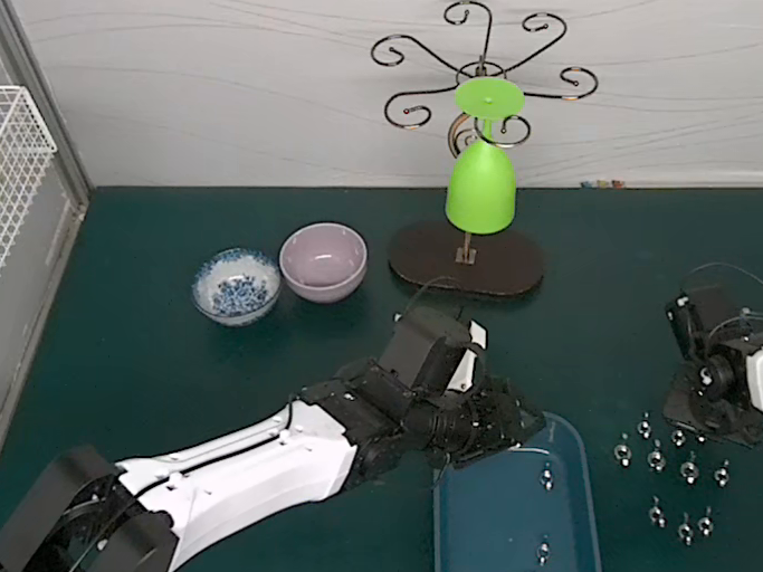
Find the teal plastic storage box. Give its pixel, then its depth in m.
(520, 528), 0.896 m
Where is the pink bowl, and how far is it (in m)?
(325, 263), 1.103 m
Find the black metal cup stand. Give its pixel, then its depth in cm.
(478, 249), 113.7 cm
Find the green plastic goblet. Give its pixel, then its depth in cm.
(482, 175), 92.7 cm
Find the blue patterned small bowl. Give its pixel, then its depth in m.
(232, 288), 1.104 m
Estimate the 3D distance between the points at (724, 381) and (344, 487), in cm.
35.1
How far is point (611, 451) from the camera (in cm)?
96.1
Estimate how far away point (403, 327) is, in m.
0.681
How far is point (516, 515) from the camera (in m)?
0.907
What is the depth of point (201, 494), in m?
0.502
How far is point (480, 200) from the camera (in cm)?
94.3
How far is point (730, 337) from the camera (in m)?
0.798
